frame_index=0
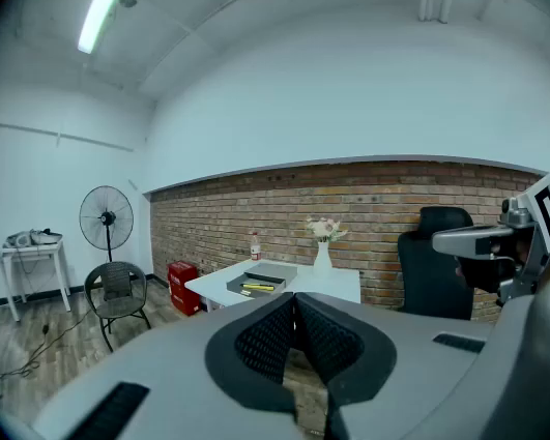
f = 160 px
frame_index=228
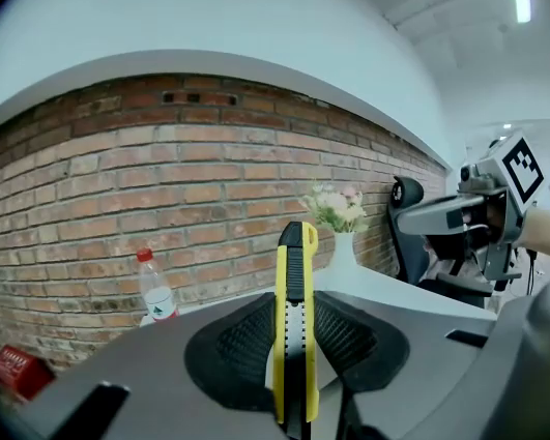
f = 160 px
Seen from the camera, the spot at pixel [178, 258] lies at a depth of 40 cm.
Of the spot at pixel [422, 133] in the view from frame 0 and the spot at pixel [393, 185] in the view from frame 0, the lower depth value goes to the spot at pixel [422, 133] in the view from frame 0.
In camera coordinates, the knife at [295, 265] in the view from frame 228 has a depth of 11 cm.
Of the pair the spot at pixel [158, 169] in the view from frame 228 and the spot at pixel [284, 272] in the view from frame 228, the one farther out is the spot at pixel [158, 169] in the view from frame 228.
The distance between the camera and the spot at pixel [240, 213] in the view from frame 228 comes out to 46 cm.
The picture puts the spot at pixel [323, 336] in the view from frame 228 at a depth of 8 cm.
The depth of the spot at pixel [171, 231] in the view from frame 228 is 39 cm.
